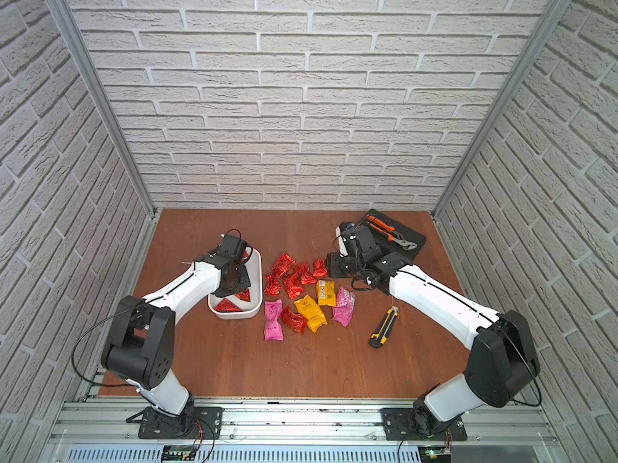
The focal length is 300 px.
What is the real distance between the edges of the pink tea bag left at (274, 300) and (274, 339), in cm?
11.5
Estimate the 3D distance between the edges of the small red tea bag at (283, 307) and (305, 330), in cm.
9.2
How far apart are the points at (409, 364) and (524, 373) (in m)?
0.421
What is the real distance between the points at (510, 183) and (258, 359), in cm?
89.7
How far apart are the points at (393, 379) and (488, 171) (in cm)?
72.2
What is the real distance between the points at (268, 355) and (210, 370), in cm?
16.9
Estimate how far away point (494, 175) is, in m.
0.950
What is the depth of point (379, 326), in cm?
91.6
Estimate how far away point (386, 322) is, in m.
0.922
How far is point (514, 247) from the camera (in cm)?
86.3
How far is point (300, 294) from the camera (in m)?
0.977
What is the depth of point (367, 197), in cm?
122.0
